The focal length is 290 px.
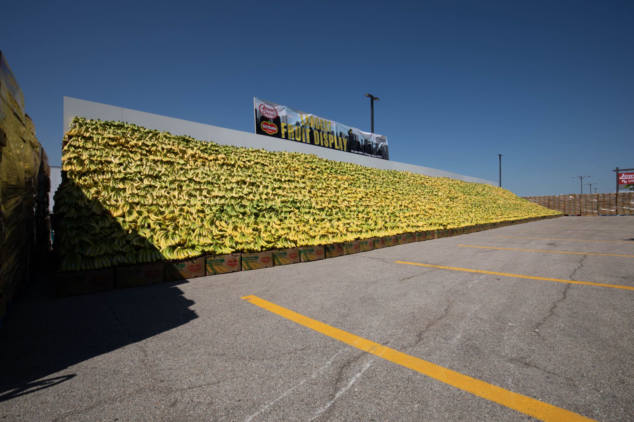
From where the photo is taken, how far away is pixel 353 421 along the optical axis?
1802 mm

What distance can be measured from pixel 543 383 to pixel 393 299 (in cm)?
203

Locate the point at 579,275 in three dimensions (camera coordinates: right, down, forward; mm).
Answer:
(4725, 1171, 5152)

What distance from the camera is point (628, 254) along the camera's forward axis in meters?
7.05

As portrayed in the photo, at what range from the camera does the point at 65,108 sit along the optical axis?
757 centimetres

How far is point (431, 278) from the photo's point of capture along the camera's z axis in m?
5.21

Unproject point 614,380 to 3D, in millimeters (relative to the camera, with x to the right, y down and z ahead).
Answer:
(2227, 1272, 2141)

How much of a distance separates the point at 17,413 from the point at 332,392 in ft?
7.07

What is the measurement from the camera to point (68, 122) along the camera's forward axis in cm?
752

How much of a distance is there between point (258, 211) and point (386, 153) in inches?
643

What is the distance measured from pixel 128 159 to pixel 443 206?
46.2 feet

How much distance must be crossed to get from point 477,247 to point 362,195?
181 inches

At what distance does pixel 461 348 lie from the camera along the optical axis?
2.66 meters

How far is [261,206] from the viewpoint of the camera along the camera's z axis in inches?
313

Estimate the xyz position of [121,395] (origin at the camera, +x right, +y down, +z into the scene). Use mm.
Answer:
(-1437, 1359, 2104)

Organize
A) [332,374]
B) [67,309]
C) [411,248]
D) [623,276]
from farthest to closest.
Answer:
[411,248], [623,276], [67,309], [332,374]

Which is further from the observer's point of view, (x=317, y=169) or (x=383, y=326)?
(x=317, y=169)

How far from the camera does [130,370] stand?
2.43 metres

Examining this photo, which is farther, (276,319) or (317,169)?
(317,169)

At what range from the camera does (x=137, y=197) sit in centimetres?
640

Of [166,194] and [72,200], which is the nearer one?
[72,200]

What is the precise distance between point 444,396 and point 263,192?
7275mm

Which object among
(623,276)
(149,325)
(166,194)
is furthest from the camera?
(166,194)
